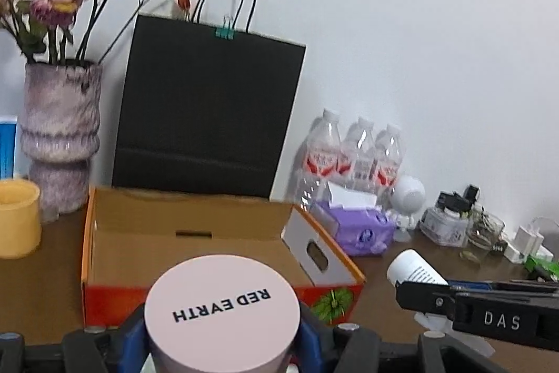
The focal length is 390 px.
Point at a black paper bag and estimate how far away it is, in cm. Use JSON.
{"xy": [207, 101], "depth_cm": 56.6}
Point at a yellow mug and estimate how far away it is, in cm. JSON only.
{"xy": [2, 208], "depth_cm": 44.6}
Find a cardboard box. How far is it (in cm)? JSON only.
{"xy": [140, 234], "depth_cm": 60.0}
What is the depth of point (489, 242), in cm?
74.1
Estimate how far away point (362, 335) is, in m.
0.097
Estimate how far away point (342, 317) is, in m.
0.483
